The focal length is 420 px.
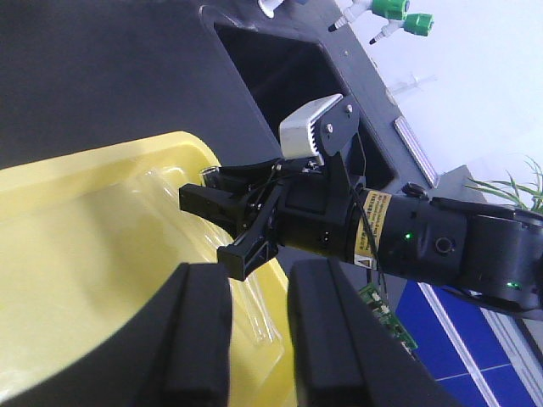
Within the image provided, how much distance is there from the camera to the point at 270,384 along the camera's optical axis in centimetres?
38.2

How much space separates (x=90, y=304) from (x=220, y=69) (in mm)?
405

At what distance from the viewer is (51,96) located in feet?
1.186

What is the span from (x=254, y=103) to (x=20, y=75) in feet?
1.134

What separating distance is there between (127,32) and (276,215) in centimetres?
32.5

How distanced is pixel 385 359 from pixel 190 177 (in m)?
0.375

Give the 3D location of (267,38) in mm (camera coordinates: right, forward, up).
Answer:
(11, 844, 295)

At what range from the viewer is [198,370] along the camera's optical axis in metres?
0.072

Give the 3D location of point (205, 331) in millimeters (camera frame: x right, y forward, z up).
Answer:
(-11, 82, -29)

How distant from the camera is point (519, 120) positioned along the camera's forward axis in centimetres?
128.0

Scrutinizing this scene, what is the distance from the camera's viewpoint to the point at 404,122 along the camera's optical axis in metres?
1.327

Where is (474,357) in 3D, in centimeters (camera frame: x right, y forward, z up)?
(75.3, 149.6, -61.2)

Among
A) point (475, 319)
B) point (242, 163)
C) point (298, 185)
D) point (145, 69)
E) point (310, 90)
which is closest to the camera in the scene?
point (298, 185)

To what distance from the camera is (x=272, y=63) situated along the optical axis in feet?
3.271

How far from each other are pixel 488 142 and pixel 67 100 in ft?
4.295

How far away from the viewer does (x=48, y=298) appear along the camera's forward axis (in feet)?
0.929

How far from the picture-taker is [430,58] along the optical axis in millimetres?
1358

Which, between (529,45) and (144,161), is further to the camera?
(529,45)

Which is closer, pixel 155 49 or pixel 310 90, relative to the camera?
pixel 155 49

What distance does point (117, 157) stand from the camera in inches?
13.42

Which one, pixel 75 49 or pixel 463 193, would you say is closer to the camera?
pixel 75 49

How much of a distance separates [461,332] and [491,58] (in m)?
0.936

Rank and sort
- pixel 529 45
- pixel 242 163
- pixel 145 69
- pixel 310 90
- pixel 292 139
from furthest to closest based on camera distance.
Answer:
pixel 529 45 > pixel 310 90 > pixel 242 163 > pixel 145 69 > pixel 292 139
